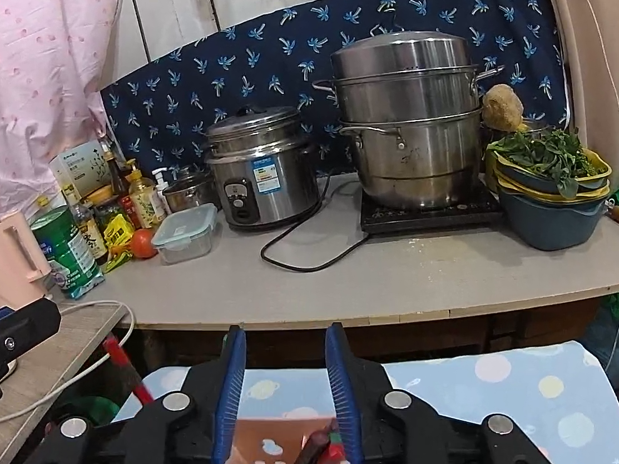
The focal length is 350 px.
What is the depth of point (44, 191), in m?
0.847
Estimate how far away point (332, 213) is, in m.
0.816
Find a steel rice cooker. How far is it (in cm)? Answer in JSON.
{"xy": [259, 157], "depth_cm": 71.3}
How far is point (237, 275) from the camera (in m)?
0.659
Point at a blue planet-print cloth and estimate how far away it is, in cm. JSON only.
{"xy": [555, 390], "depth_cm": 28.7}
